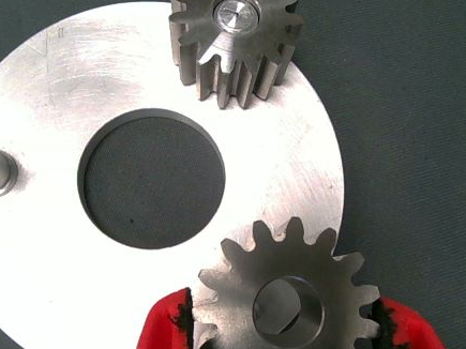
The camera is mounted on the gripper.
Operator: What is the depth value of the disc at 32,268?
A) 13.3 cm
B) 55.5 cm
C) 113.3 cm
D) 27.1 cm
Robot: A
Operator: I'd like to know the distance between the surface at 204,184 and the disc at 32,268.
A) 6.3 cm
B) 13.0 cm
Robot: A
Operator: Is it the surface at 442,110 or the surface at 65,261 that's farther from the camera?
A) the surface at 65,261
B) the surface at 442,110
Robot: B
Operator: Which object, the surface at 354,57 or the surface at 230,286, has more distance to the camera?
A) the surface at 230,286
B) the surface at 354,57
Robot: B
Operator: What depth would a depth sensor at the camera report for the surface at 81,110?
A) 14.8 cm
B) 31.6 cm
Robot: A
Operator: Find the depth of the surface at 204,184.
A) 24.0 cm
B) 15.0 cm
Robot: B
